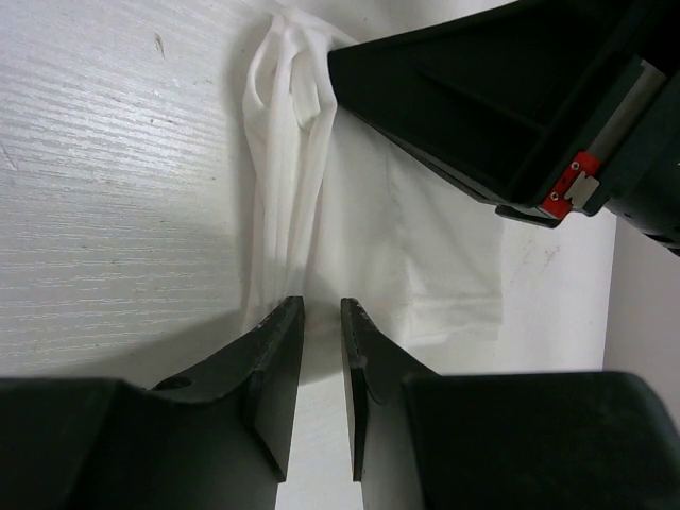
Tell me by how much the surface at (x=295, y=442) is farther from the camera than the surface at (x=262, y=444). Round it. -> By about 8 centimeters.
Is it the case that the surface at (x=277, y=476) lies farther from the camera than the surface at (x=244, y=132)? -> no
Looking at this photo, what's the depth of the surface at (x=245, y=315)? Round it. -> I'd say 14 centimeters.
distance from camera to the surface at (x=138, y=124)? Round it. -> 11 centimeters.
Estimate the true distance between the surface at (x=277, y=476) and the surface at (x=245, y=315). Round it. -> Roughly 5 centimeters.
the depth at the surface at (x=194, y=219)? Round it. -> Its depth is about 13 centimeters.
